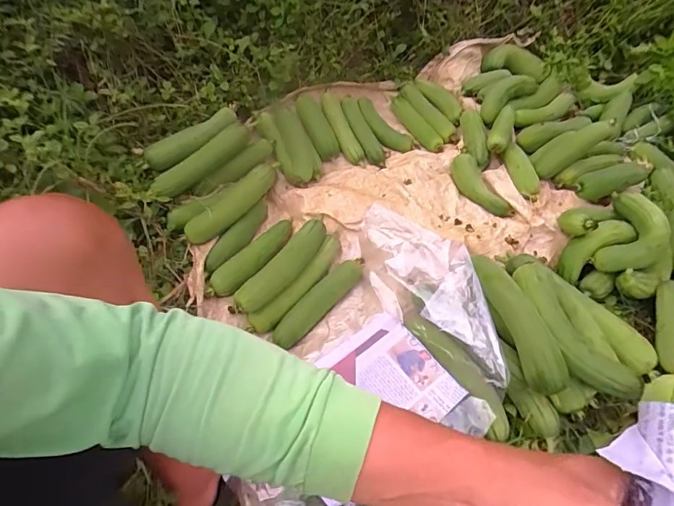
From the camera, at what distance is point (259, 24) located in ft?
3.729

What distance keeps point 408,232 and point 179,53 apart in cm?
70.6

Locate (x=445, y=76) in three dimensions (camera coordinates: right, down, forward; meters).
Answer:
(0.302, -0.494, 1.196)

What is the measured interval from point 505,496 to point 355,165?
0.887 metres

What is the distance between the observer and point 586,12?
1188 mm

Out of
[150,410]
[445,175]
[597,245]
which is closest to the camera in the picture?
[150,410]

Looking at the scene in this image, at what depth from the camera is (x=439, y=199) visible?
3.092 feet

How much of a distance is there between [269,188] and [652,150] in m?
0.907

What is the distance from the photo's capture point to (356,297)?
2.756 ft

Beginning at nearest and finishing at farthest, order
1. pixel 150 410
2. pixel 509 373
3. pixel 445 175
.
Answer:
1. pixel 150 410
2. pixel 509 373
3. pixel 445 175

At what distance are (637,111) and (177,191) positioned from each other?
1.137 meters

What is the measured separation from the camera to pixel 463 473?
0.831 feet

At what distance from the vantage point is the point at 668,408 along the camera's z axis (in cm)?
24.6

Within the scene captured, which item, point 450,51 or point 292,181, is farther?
point 450,51

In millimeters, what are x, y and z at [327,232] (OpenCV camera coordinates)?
(-21, -44, 919)

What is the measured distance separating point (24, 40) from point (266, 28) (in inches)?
21.38

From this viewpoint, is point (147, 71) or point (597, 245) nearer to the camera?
point (597, 245)

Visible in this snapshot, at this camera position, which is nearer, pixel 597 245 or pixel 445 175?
pixel 597 245

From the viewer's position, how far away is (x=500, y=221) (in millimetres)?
915

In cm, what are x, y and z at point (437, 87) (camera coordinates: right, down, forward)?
(27.0, -44.6, 115.5)

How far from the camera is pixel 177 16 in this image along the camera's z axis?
1002 millimetres

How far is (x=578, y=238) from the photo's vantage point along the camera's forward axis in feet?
2.697

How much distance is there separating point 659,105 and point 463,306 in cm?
85.0
